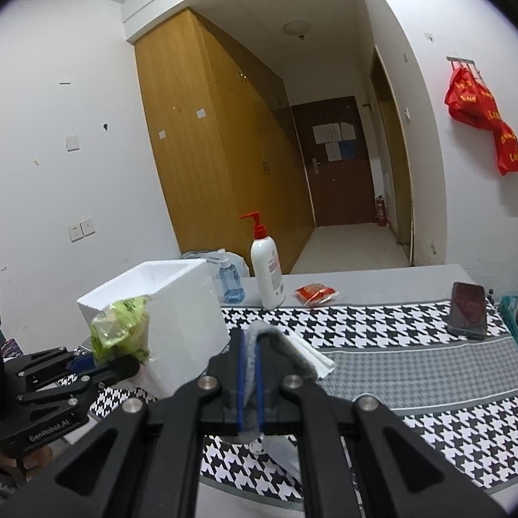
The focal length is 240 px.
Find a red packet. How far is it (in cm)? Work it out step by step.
Pixel: (316, 294)
Edge pixels: (297, 299), (333, 288)
Span in the image = sqrt((333 - 297)^2 + (299 - 288)^2) = 38 px
Actual span: about 7.9 cm
Depth = focal length * actual span / span in the image = 240 * 7.9 / 38 = 49.9 cm
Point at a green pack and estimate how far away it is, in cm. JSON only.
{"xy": [120, 331], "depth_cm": 16.0}
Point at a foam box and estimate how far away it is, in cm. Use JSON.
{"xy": [176, 311], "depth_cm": 32.7}
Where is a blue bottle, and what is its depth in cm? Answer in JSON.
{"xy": [230, 281], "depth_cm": 56.3}
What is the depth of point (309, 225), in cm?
357.5
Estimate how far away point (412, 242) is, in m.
1.807
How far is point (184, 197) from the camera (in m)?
1.694
